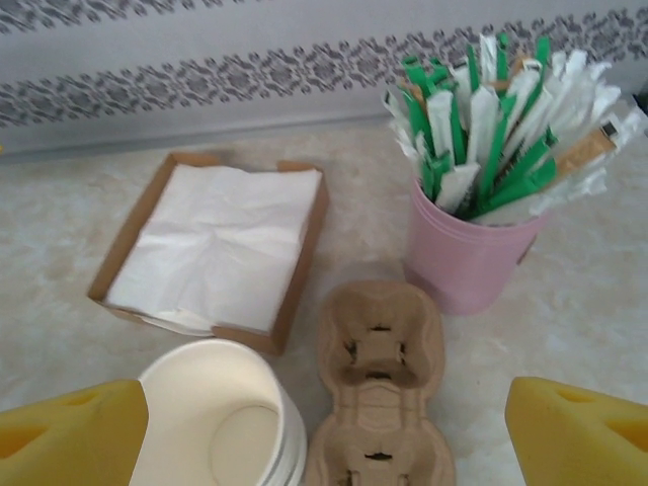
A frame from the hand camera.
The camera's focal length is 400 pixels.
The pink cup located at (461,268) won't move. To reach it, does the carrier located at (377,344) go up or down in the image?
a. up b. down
a.
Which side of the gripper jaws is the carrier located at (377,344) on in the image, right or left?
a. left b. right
b.
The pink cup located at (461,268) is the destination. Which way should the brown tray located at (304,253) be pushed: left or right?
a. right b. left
a.
